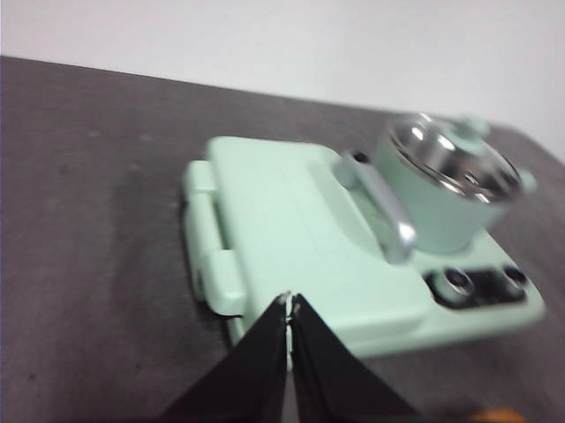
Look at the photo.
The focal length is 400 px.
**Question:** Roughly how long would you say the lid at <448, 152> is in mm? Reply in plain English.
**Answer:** Best guess, 148 mm.

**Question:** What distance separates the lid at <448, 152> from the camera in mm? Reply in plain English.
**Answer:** I'd estimate 442 mm.

